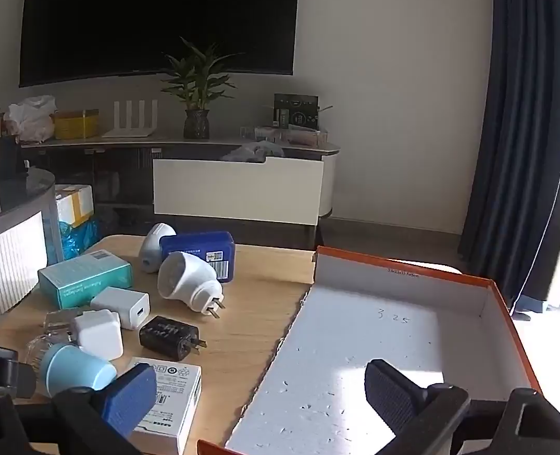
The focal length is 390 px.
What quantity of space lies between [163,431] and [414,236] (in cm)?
178.1

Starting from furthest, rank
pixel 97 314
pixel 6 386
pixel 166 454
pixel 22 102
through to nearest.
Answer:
pixel 22 102 → pixel 97 314 → pixel 166 454 → pixel 6 386

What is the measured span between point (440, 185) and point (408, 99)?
1.442 feet

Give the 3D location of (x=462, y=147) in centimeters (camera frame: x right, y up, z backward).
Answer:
(86.0, 39.8, -167.4)

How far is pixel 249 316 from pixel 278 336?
4.7cm

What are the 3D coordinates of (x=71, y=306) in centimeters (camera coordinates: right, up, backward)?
(-23.2, -8.3, -38.1)

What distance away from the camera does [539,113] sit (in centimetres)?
111.9

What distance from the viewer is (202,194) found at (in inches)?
54.15

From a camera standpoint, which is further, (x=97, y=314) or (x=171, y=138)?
(x=171, y=138)

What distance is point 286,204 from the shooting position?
1384 mm

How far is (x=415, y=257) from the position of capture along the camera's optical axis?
1.65 m

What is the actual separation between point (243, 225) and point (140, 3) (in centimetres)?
117.8

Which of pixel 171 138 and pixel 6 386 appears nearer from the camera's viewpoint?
pixel 6 386

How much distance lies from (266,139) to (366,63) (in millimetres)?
609

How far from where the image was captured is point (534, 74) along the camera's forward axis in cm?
114.3

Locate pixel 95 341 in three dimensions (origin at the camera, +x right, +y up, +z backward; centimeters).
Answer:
(-15.6, -9.3, -29.2)

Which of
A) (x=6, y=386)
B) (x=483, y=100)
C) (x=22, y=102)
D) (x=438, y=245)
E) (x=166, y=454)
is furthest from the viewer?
(x=438, y=245)

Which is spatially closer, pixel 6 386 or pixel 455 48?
pixel 6 386

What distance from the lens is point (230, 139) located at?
1490 millimetres

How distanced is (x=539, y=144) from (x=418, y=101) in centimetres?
63.4

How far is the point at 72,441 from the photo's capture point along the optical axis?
0.06m

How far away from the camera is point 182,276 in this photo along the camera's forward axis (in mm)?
387

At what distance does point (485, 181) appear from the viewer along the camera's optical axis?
60.69 inches
